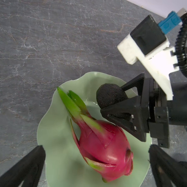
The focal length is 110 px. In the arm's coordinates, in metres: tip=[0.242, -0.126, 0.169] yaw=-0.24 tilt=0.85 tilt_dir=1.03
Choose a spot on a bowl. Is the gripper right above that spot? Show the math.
Bowl: pixel (56, 154)
Where the gripper would land: (74, 142)
Gap right in the picture ~ -0.029 m
Gap up in the picture ~ -0.016 m
Picture right, in the arm's axes = (cos(yaw), sin(yaw)) = (cos(-0.24), sin(-0.24)) = (0.971, -0.238)
Picture up, in the arm's axes = (-sin(yaw), cos(yaw)) = (0.238, 0.971)
Move = gap right * picture right + gap up * picture up = -0.029 * (0.971, -0.238) + (-0.016) * (0.238, 0.971) = (-0.032, -0.009) m
Target = tip + move = (0.242, -0.126) + (-0.032, -0.009) = (0.210, -0.135) m
Length of the move = sqrt((-0.032)**2 + (-0.009)**2) = 0.033 m
Lined up (within 0.02 m)? 0.033 >= 0.02, so no
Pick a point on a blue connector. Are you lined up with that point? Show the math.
Blue connector: pixel (169, 24)
Where the gripper would land: (74, 142)
Gap right in the picture ~ 0.060 m
Gap up in the picture ~ 0.108 m
Picture right, in the arm's axes = (cos(yaw), sin(yaw)) = (cos(-0.24), sin(-0.24)) = (0.971, -0.238)
Picture up, in the arm's axes = (-sin(yaw), cos(yaw)) = (0.238, 0.971)
Move = gap right * picture right + gap up * picture up = 0.060 * (0.971, -0.238) + 0.108 * (0.238, 0.971) = (0.084, 0.091) m
Target = tip + move = (0.242, -0.126) + (0.084, 0.091) = (0.326, -0.035) m
Length of the move = sqrt(0.084**2 + 0.091**2) = 0.124 m
Lined up (within 0.02 m)? 0.124 >= 0.02, so no
